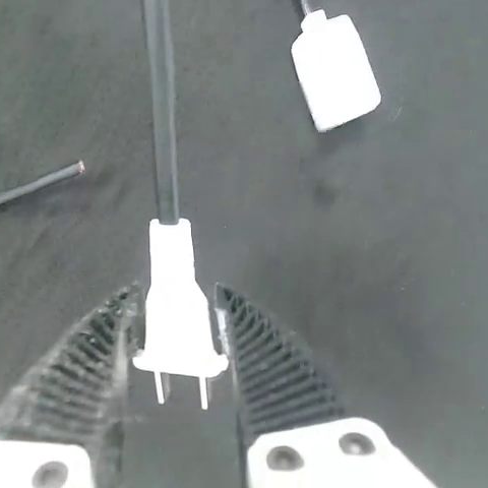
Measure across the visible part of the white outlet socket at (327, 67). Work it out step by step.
Actual size ≈ 3.8 cm
Opposite edges: (298, 78), (366, 54)
Size in the image = √((366 - 298)² + (78 - 54)²) = 72 px
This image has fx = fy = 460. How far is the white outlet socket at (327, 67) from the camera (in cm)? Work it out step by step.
Distance = focal length · actual size / size in the image = 460 · 3.8 / 72 = 24.3 cm
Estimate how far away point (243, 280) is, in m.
0.251
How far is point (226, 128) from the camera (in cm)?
24.4
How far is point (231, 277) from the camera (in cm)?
24.9
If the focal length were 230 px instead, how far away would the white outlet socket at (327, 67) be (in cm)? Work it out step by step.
Distance = focal length · actual size / size in the image = 230 · 3.8 / 72 = 12.1 cm
